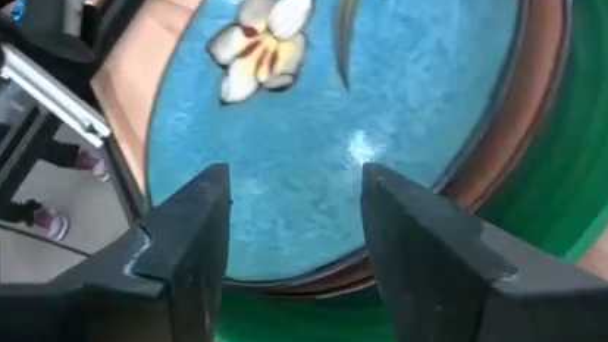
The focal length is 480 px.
If a pan meant to centre the green plate at (573, 181) went the right way but far too far, which edge of the view would the green plate at (573, 181) drift toward, right or left? Left.
Were the photo reflected across its horizontal midline, where would the green plate at (573, 181) end up, right or left? Right.
